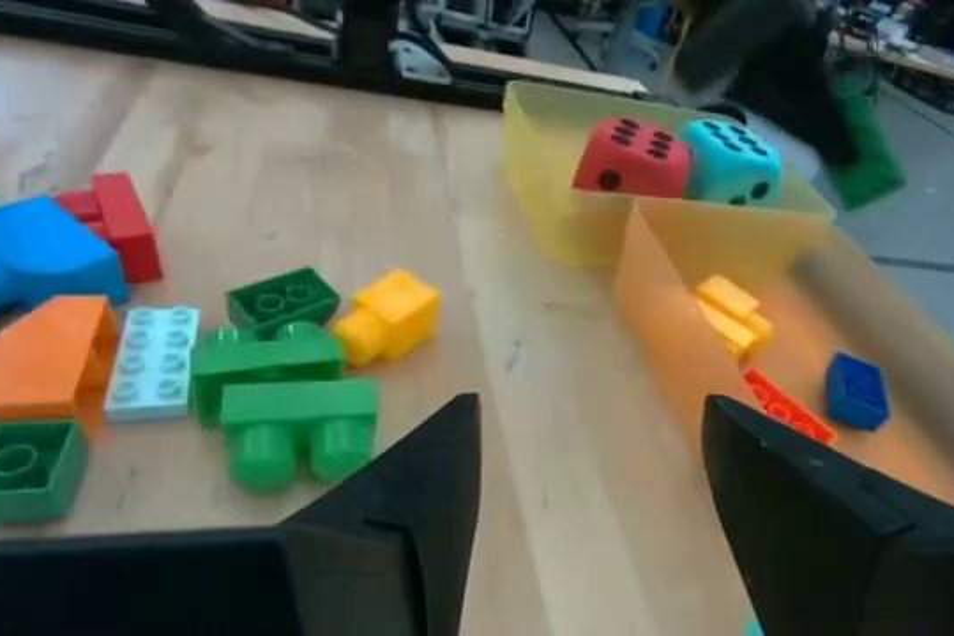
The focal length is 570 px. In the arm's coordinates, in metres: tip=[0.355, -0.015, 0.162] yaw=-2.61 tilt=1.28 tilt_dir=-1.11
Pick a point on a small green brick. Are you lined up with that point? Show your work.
Small green brick: at (287, 299)
Spot straight below the gripper: below the image
Gap right in the image ≈ -0.122 m
Gap up in the image ≈ 0.171 m
Image right, in the arm's axes = (cos(yaw), sin(yaw)) = (cos(-2.61), sin(-2.61)) = (-0.862, -0.507)
Image up, in the arm's axes = (-sin(yaw), cos(yaw)) = (0.507, -0.862)
Move = gap right × image right + gap up × image up = -0.122 × (-0.862, -0.507) + 0.171 × (0.507, -0.862) = (0.192, -0.086) m
Target = tip + move = (0.355, -0.015) + (0.192, -0.086) = (0.547, -0.101) m
Length of the move = √(0.192² + (-0.086)²) = 0.210 m
Lined up (within 0.02 m)? 0.210 ≥ 0.02, so no
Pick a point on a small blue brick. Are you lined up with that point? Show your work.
Small blue brick: at (855, 386)
Spot straight below the gripper: below the image
Gap right in the image ≈ 0.232 m
Gap up in the image ≈ 0.197 m
Image right, in the arm's axes = (cos(yaw), sin(yaw)) = (cos(-2.61), sin(-2.61)) = (-0.862, -0.507)
Image up, in the arm's axes = (-sin(yaw), cos(yaw)) = (0.507, -0.862)
Move = gap right × image right + gap up × image up = 0.232 × (-0.862, -0.507) + 0.197 × (0.507, -0.862) = (-0.100, -0.287) m
Target = tip + move = (0.355, -0.015) + (-0.100, -0.287) = (0.255, -0.302) m
Length of the move = √((-0.100)² + (-0.287)²) = 0.304 m
Lined up (within 0.02 m)? 0.304 ≥ 0.02, so no
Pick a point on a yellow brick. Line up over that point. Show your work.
Yellow brick: at (719, 292)
Spot straight below the gripper: below the image
Gap right in the image ≈ 0.140 m
Gap up in the image ≈ 0.248 m
Image right, in the arm's axes = (cos(yaw), sin(yaw)) = (cos(-2.61), sin(-2.61)) = (-0.862, -0.507)
Image up, in the arm's axes = (-sin(yaw), cos(yaw)) = (0.507, -0.862)
Move = gap right × image right + gap up × image up = 0.140 × (-0.862, -0.507) + 0.248 × (0.507, -0.862) = (0.005, -0.285) m
Target = tip + move = (0.355, -0.015) + (0.005, -0.285) = (0.360, -0.300) m
Length of the move = √(0.005² + (-0.285)²) = 0.285 m
Lined up already (within 0.02 m)? 0.285 ≥ 0.02, so no
